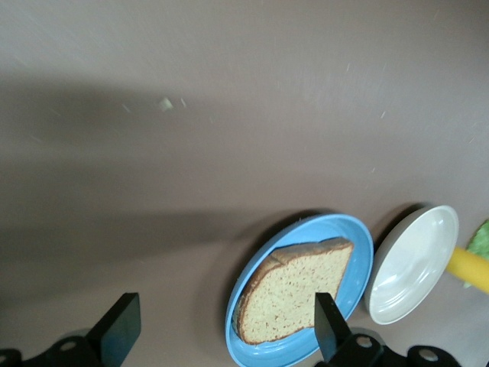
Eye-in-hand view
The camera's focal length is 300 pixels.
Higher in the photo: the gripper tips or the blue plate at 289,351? The gripper tips.
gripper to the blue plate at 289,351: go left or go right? Right.
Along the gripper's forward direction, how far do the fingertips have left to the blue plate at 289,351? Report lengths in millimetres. 186 millimetres.
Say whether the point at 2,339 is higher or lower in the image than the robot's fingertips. Lower.
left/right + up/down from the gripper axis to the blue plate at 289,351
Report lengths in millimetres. Right by 62 millimetres, down by 158 millimetres.
